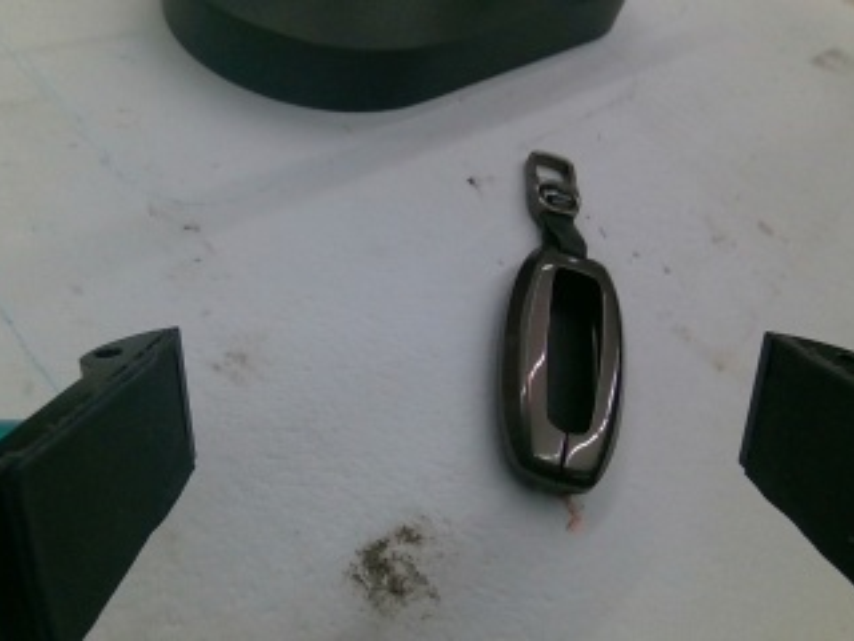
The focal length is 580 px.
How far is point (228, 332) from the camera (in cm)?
18.0
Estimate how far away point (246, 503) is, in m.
0.152
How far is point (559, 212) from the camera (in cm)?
23.4
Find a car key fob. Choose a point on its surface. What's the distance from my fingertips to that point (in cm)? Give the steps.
Where the fingertips would meet: pixel (457, 359), depth ≈ 11.4 cm
Car key fob: pixel (564, 353), depth ≈ 18.7 cm
Ahead = object depth - fingertip depth = 18.7 - 11.4 = 7.3 cm
Right of the fingertips ≈ 4.1 cm
Down from the fingertips ≈ 0.3 cm
Distance = √(ahead² + right² + down²) = √(7.3² + 4.1² + 0.3²) = 8.4 cm
